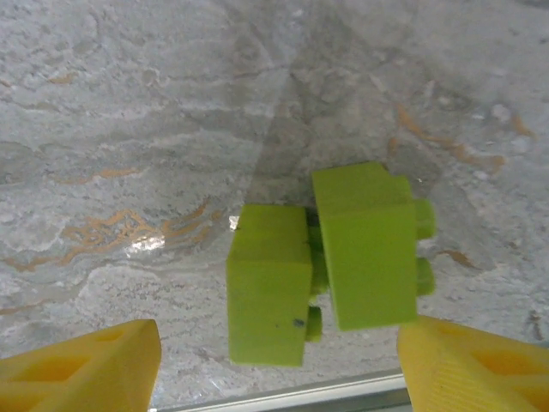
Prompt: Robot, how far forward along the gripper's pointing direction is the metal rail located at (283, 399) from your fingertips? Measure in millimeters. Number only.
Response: 19

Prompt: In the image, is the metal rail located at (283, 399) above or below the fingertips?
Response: below

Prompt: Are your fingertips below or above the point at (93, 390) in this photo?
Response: above

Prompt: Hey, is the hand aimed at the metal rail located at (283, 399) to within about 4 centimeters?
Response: no

